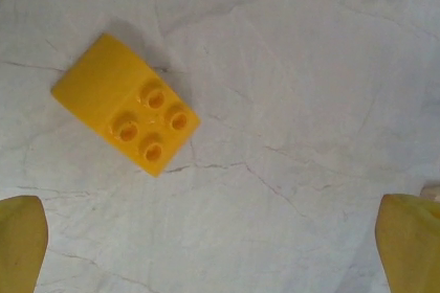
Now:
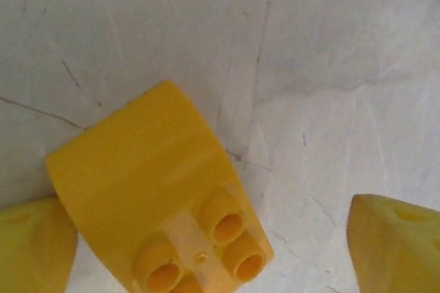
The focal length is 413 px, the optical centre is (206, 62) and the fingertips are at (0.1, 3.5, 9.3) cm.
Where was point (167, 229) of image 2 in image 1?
[125, 108]
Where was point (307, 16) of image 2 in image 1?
out of view
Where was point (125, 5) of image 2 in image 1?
[68, 0]
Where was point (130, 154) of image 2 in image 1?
[94, 76]
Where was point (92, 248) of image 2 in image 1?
[88, 125]
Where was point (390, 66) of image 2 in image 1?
out of view
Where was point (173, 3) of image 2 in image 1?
out of view
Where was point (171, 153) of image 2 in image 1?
[116, 70]
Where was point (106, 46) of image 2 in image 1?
[64, 24]
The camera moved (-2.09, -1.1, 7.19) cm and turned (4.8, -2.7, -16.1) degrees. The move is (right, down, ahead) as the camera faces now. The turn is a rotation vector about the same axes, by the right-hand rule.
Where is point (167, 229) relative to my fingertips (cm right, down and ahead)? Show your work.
Same point in image 1: (125, 108)
Lens distortion: small
Without the rotation = (125, 108) rotated by (-4.8, 2.7, 16.1) degrees = (130, 121)
Shift in y = 121 - 229 = -108 px
Pixels from centre = 121 - 62 = 59 px
Depth = (focal length * move down - pixels from centre * move ahead) / shift = (413 * (-1.1) - 59 * 7.19) / (-108) = (-454.3 - 424.21) / (-108) = -878.51 / (-108) = 8.1 cm
Right of the camera = (x - centre x) * depth / focal length = (167 - 206) * 8.1 / 413 = -0.8 cm
Down from the camera = (y - centre y) * depth / focal length = (229 - 62) * 8.1 / 413 = 3.3 cm
Offset = (right, down, depth) - fingertips = (-0.8, 3.3, 8.1) - (0.1, 3.5, 9.3) = (-0.9, -0.2, -1.2) cm
Between the fingers? yes
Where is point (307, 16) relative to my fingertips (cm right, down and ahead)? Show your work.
Same point in image 1: out of view, so can't triangulate
Depth ~ 10.6 cm
Right of the camera = (x - centre x) * depth / focal length = (307 - 206) * 10.6 / 413 = 2.6 cm
Down from the camera = (y - centre y) * depth / focal length = (16 - 62) * 10.6 / 413 = -1.2 cm
Offset = (right, down, depth) - fingertips = (2.6, -1.2, 10.6) - (0.1, 3.5, 9.3) = (2.5, -4.7, 1.3) cm
Between the fingers? no
